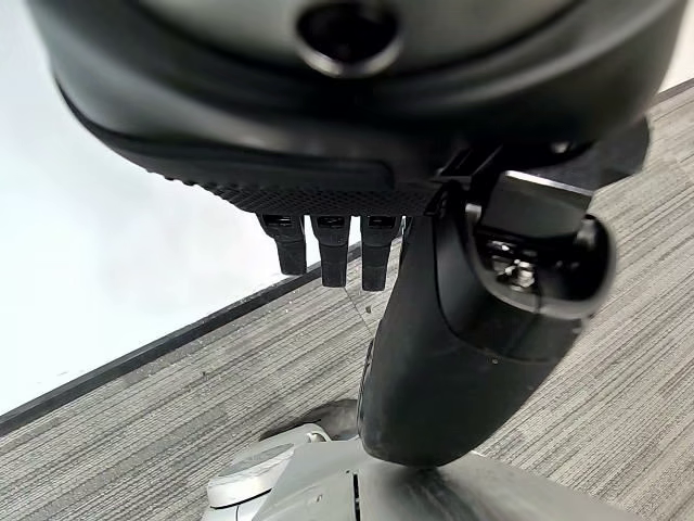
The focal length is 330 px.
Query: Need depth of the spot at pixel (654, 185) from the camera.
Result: 738 millimetres.
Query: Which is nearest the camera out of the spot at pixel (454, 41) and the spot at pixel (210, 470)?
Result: The spot at pixel (454, 41) is the nearer one.
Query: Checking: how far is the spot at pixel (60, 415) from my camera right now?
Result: It's about 507 millimetres away.
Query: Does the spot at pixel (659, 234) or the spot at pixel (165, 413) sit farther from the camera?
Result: I'd go with the spot at pixel (659, 234).
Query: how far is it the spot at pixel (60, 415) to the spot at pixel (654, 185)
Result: Somewhere around 1233 millimetres.
